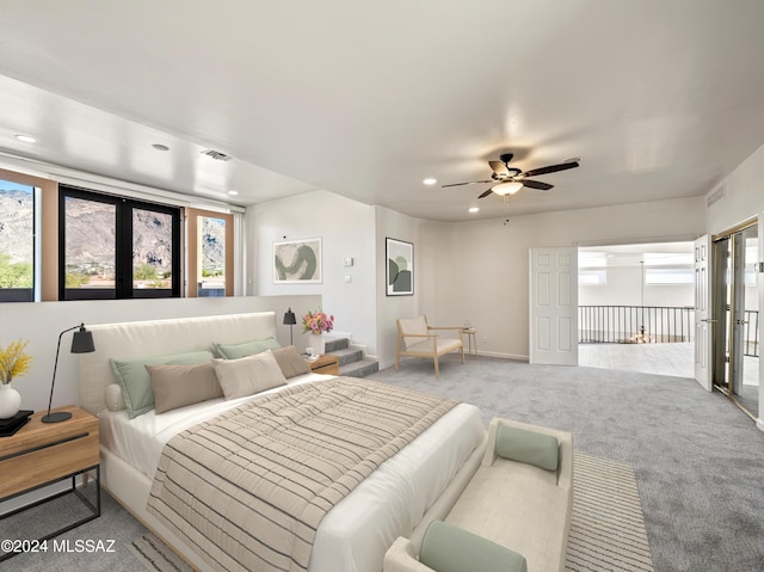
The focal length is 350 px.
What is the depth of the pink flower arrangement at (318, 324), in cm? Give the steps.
Edge pixels: (302, 323), (333, 323)
True span ≈ 36.2 cm
Span in pixels = 333 − 302 = 31 px
Depth = focal length × true span / span in pixels = 350 × 36.2 / 31 = 408.7 cm
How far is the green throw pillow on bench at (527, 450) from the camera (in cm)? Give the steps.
Edge pixels: (495, 439), (559, 455)
True span ≈ 37.7 cm
Span in pixels = √((559 − 495)² + (455 − 439)²) = 66 px
Depth = focal length × true span / span in pixels = 350 × 37.7 / 66 = 199.9 cm
